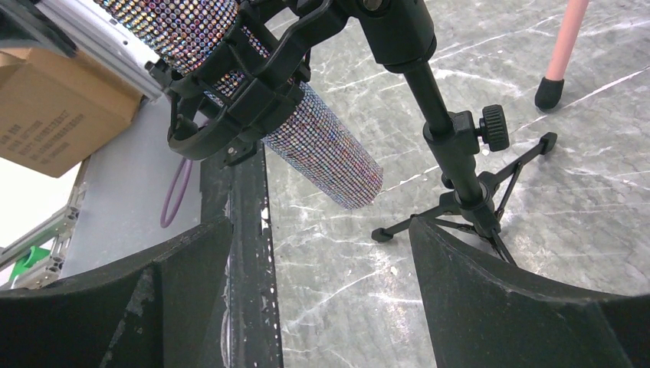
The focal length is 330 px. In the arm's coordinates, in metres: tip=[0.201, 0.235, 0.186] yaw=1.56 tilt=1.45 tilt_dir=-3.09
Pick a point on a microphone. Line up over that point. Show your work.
Microphone: at (183, 27)
Going straight down, the gripper lands at: (428, 303)
Gap right in the image: about -0.022 m
Gap up in the image: about 0.065 m
Image right, in the arm's axes = (cos(yaw), sin(yaw)) = (cos(1.56), sin(1.56)) = (0.011, 1.000)
Image up, in the arm's axes = (-sin(yaw), cos(yaw)) = (-1.000, 0.011)
Move = gap right * image right + gap up * image up = -0.022 * (0.011, 1.000) + 0.065 * (-1.000, 0.011) = (-0.065, -0.021) m
Target = tip + move = (0.201, 0.235) + (-0.065, -0.021) = (0.136, 0.214) m
Distance to move = sqrt((-0.065)^2 + (-0.021)^2) = 0.068 m
Lined up before the move (within 0.02 m)? 0.068 >= 0.02, so no
